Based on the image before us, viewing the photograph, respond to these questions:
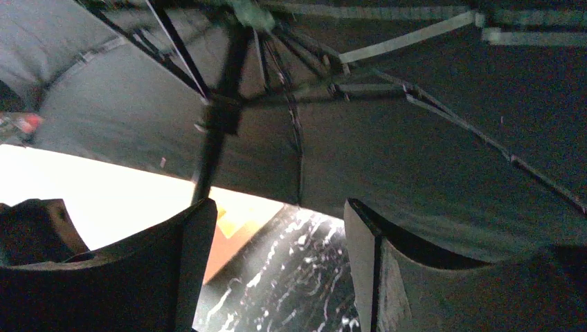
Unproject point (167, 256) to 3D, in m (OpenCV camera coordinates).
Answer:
(-0.039, 0.027, 0.091)

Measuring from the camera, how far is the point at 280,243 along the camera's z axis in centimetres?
57.1

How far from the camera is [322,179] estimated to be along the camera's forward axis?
429 millimetres

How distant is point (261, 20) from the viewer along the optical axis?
0.530 ft

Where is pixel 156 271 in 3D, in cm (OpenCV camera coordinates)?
(-3.9, 2.9, 8.4)

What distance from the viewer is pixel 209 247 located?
0.452ft

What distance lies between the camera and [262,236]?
1.972 ft

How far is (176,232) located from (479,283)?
0.283 ft

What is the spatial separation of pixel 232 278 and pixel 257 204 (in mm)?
154

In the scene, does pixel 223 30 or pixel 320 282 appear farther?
pixel 320 282

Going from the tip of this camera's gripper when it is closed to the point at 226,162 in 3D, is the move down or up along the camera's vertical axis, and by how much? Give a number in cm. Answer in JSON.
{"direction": "up", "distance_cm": 2.7}

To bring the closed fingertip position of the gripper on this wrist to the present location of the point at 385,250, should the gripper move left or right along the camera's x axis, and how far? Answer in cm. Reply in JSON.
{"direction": "right", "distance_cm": 3.4}

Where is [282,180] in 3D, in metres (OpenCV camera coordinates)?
(-0.016, 0.017, 0.432)

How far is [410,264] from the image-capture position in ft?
0.225

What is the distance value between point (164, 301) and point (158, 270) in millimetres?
12

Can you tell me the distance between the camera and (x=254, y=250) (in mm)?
577

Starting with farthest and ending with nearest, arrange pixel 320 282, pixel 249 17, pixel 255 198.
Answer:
1. pixel 255 198
2. pixel 320 282
3. pixel 249 17

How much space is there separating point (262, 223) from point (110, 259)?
0.560 meters

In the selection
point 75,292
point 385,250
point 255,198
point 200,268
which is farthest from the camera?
point 255,198

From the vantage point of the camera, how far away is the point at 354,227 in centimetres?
12.4

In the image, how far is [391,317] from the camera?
3.22 inches

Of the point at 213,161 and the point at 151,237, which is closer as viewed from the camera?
the point at 151,237

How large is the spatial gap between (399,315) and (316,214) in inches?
20.69

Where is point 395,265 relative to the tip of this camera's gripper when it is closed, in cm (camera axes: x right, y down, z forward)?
(3.4, 0.7, -7.1)

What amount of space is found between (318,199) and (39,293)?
41.2cm

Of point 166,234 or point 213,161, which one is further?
point 213,161

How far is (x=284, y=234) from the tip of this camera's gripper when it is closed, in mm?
449
